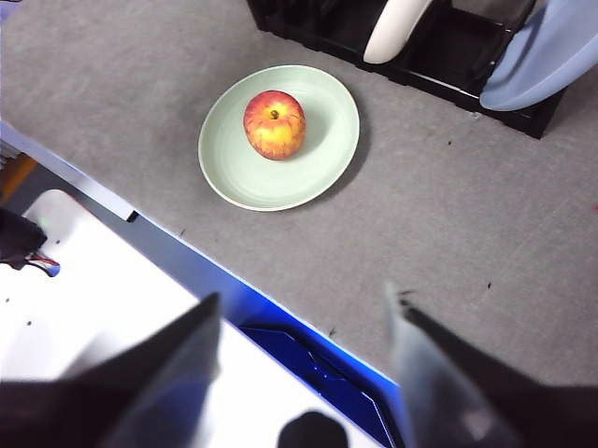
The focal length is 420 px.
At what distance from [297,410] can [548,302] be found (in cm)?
25.9

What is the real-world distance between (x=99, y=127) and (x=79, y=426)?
61.7cm

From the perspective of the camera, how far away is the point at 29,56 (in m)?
0.68

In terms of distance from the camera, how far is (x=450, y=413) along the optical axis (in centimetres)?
8.8

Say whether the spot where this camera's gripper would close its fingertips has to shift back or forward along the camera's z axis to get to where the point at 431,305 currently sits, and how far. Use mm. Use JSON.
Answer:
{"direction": "forward", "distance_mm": 286}

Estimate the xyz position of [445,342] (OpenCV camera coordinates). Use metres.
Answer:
(0.032, 0.028, 0.098)

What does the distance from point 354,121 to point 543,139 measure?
20.4 centimetres

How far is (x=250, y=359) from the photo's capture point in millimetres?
433

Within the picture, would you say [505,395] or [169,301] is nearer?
[505,395]

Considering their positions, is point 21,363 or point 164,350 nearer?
point 164,350

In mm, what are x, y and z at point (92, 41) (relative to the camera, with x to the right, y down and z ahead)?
(-334, -283, 660)

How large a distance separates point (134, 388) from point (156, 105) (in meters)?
0.58

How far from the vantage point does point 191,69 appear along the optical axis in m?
0.60

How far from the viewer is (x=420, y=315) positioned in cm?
11.3

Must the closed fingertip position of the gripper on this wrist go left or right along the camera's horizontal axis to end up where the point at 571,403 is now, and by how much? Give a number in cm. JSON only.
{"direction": "right", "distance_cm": 3.6}

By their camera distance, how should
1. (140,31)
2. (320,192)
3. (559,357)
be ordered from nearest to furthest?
(559,357), (320,192), (140,31)

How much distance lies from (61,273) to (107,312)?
0.285 ft

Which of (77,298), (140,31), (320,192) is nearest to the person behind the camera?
(320,192)

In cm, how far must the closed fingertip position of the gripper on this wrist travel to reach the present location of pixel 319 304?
31.6

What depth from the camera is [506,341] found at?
1.296 ft

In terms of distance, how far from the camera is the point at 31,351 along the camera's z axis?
488 mm

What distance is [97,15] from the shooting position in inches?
26.76

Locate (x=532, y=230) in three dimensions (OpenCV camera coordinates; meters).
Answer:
(0.226, 0.007, 0.425)

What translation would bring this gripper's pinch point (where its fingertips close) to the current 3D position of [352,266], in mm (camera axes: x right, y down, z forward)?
(50, 21, 317)

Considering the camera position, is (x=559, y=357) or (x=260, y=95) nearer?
(x=559, y=357)

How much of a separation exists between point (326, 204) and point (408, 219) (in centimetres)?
9.3

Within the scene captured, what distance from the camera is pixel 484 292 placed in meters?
0.41
